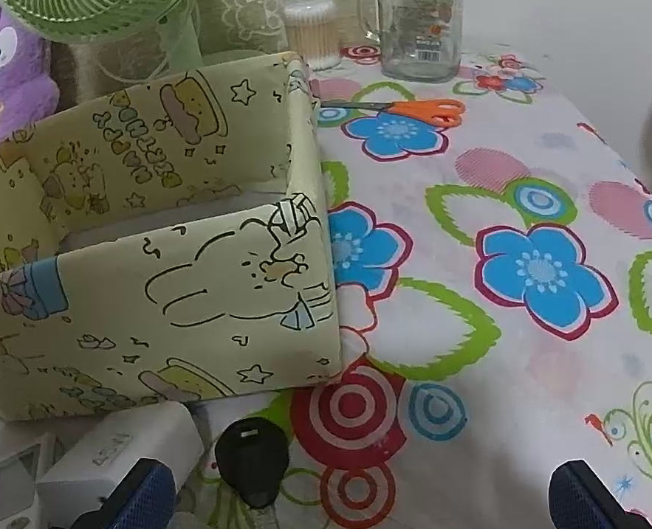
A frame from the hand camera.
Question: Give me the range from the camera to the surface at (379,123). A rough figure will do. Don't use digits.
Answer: thirty-six centimetres

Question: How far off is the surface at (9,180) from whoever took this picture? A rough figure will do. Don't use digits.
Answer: twenty-three centimetres

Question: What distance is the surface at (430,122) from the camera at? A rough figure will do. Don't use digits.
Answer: thirty-five centimetres

